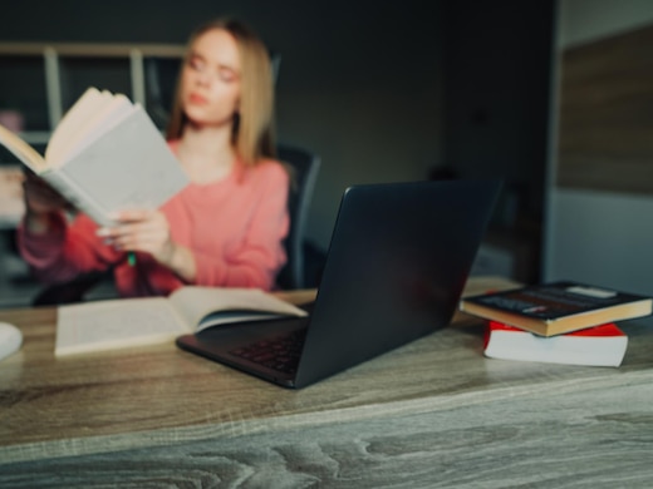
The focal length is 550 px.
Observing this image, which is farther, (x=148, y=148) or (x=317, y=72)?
(x=317, y=72)

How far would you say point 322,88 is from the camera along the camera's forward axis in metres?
4.51

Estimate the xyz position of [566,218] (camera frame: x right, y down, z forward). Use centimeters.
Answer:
(112, -12, 262)

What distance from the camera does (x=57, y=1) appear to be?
152 inches

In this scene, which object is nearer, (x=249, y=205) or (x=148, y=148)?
(x=148, y=148)

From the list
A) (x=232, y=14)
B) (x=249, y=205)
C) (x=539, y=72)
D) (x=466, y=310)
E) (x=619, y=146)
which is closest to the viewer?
(x=466, y=310)

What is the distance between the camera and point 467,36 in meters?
4.30

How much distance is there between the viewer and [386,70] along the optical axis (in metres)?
4.63

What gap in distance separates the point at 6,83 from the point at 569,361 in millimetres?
4105

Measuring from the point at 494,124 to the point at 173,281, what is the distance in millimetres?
3044

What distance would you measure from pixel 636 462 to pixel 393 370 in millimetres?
321

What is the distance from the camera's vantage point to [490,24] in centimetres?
392

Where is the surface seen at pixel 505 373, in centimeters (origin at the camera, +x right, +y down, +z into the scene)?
(22, 16, 70)

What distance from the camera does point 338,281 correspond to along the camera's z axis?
0.61m

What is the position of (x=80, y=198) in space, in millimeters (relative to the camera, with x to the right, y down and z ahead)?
(-400, -75, 885)

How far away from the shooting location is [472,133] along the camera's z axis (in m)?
4.24

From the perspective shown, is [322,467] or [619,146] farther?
[619,146]

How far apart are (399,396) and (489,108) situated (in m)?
3.68

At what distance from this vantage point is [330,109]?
455 cm

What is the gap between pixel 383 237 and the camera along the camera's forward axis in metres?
0.64

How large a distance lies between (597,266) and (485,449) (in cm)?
202

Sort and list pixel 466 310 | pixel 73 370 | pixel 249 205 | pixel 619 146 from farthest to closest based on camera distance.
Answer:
pixel 619 146
pixel 249 205
pixel 466 310
pixel 73 370

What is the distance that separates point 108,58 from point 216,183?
5.29 feet
